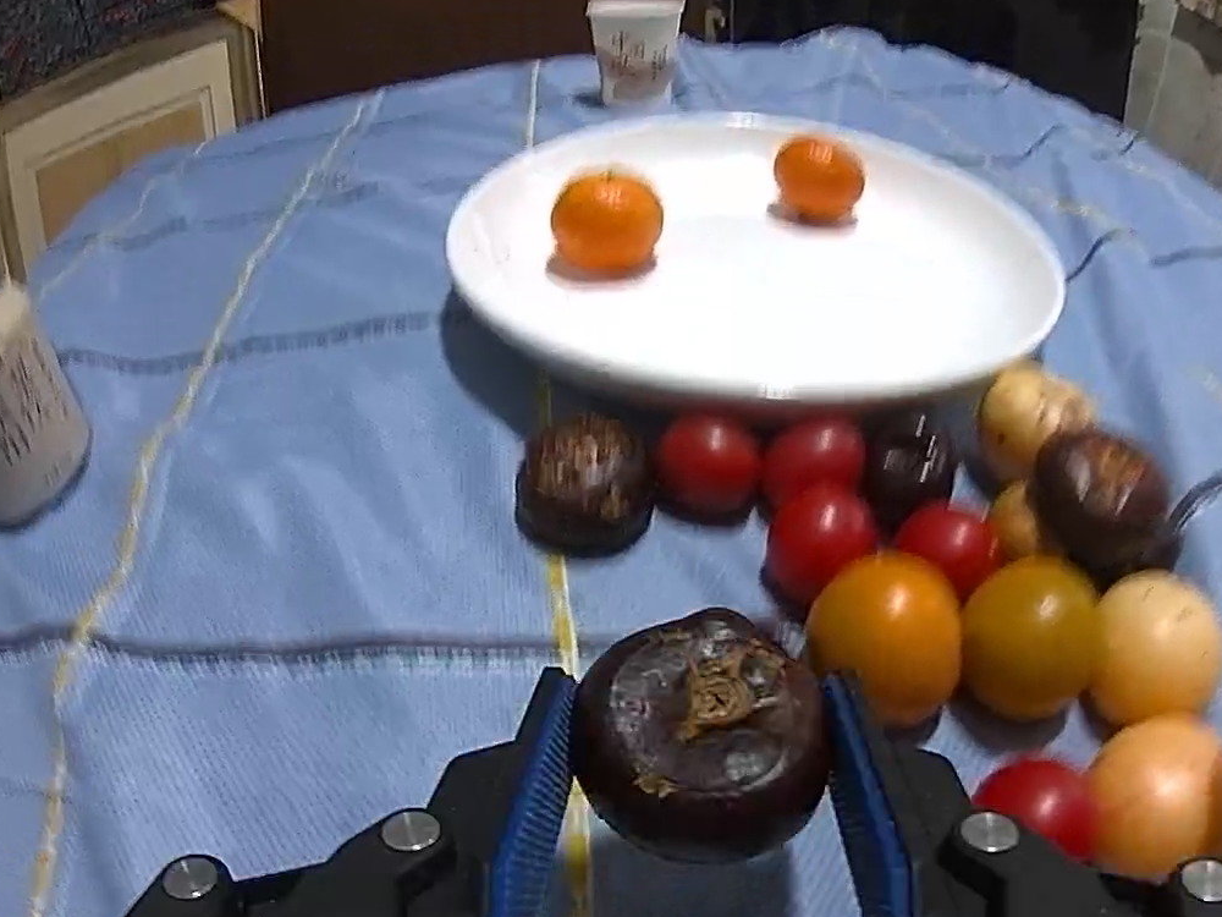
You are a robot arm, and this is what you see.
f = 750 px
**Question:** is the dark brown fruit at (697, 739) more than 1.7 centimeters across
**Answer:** Yep

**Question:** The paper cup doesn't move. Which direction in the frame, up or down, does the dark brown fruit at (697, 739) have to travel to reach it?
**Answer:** up

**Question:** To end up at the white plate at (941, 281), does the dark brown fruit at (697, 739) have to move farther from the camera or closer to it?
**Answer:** farther

